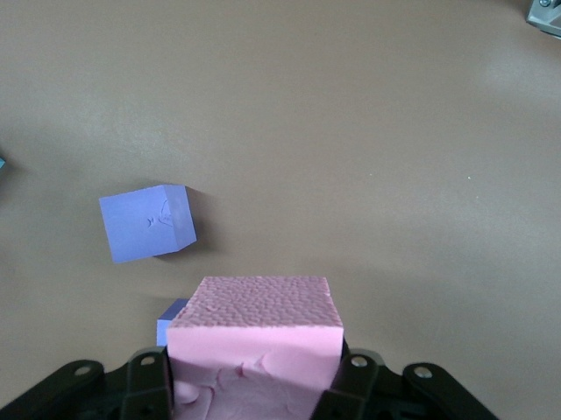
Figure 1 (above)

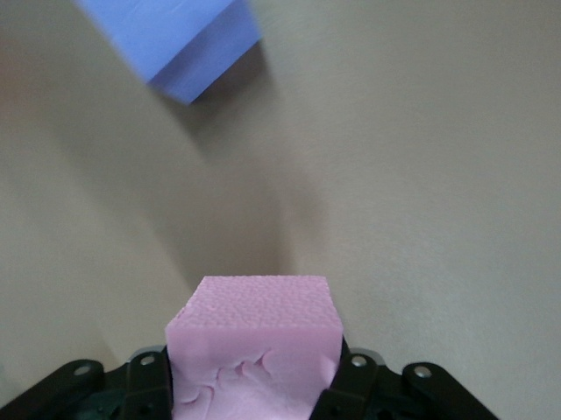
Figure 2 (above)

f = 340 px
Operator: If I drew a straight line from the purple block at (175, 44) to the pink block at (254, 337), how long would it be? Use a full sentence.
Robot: As the crow flies, the purple block at (175, 44) to the pink block at (254, 337) is 5.1 inches.
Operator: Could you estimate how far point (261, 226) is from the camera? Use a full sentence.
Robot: The camera is separated from point (261, 226) by 8.8 inches.
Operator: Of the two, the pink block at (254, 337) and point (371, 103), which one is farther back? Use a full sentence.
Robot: Out of the pink block at (254, 337) and point (371, 103), the one further from the camera is point (371, 103).
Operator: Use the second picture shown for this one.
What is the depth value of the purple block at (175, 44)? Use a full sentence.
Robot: Measured from the camera, the purple block at (175, 44) is 6.0 inches away.
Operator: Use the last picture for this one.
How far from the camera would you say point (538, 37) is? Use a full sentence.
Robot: The picture puts point (538, 37) at a depth of 7.6 inches.
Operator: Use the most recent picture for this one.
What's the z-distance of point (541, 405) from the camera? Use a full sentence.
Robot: The distance from the camera to point (541, 405) comes out to 8.9 inches.
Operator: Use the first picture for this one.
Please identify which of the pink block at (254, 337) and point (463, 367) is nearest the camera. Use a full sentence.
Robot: Between the pink block at (254, 337) and point (463, 367), the one more in the foreground is the pink block at (254, 337).
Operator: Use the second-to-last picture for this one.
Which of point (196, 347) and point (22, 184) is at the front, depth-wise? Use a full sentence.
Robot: Looking at point (196, 347) and point (22, 184), what sits nearer the lens is point (196, 347).
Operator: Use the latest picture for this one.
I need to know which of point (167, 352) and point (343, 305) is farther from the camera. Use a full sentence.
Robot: Looking at point (167, 352) and point (343, 305), the one further back is point (343, 305).
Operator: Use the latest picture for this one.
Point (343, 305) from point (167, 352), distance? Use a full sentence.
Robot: A string stretched from point (343, 305) to point (167, 352) would measure 5.4 inches.
